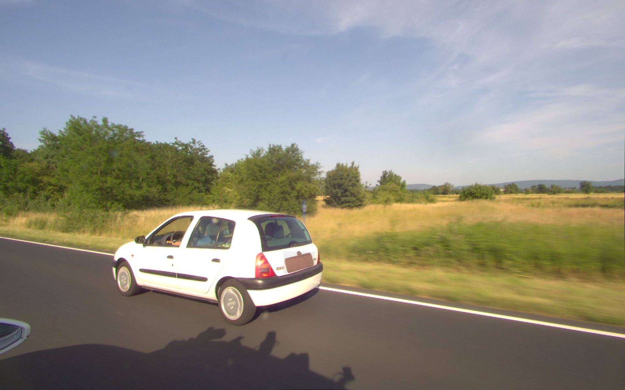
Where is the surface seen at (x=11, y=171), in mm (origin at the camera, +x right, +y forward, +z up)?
(-33398, 35457, 3147)

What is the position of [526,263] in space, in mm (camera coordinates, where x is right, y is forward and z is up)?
(5582, 8336, -1561)

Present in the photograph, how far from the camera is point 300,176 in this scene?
27850 millimetres

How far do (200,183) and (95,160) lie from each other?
1283 inches

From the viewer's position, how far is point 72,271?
7.22 m

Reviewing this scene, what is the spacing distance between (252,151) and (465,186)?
61.9 m

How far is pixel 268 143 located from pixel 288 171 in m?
3.01

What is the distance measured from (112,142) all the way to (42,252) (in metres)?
23.9

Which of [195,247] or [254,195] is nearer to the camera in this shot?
[195,247]

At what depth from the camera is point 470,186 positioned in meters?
76.0

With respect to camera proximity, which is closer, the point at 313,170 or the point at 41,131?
the point at 313,170

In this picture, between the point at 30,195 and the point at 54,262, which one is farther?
the point at 30,195

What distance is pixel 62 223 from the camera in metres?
23.0

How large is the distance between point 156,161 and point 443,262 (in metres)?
56.8

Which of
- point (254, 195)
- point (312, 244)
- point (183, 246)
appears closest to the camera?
point (312, 244)

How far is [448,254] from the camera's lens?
954 cm

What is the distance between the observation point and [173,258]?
4.59 metres

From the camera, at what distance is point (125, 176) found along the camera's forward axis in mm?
32614

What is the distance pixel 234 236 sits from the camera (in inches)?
171

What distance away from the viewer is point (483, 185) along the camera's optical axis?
73.2 metres

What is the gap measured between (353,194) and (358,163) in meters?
4.10

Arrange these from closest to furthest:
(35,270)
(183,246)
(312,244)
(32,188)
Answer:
(312,244) < (183,246) < (35,270) < (32,188)

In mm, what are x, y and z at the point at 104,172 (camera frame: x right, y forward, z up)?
(-20368, 31172, 2694)
